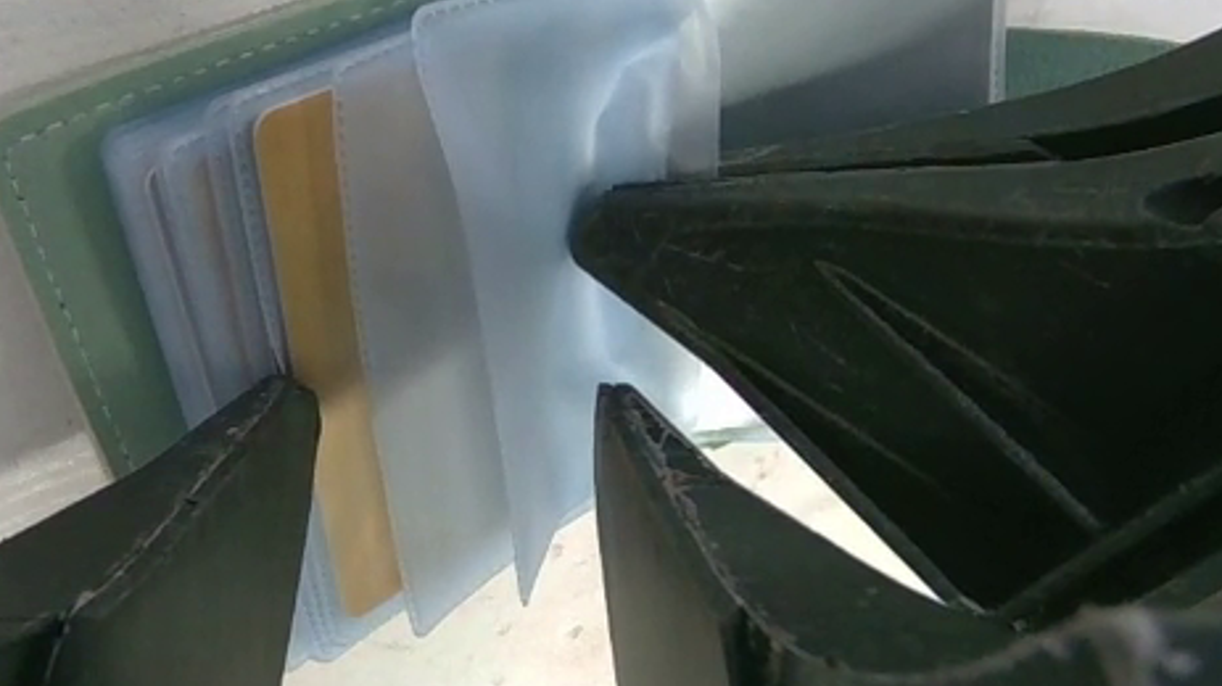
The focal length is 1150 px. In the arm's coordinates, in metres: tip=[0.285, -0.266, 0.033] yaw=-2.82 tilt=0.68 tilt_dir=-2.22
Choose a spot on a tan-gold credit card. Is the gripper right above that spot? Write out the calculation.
Tan-gold credit card: at (294, 133)
Where the gripper would land: (381, 336)
Offset right in the picture ≈ -0.010 m
Offset up in the picture ≈ 0.033 m
Picture right, in the arm's axes = (cos(yaw), sin(yaw)) = (cos(-2.82), sin(-2.82)) = (-0.949, -0.316)
Picture up, in the arm's axes = (-sin(yaw), cos(yaw)) = (0.316, -0.949)
Move = offset right × picture right + offset up × picture up = -0.010 × (-0.949, -0.316) + 0.033 × (0.316, -0.949) = (0.020, -0.028) m
Target = tip + move = (0.285, -0.266) + (0.020, -0.028) = (0.305, -0.294) m
Distance to move = √(0.020² + (-0.028)²) = 0.034 m
Lined up (within 0.02 m)? 0.034 ≥ 0.02, so no
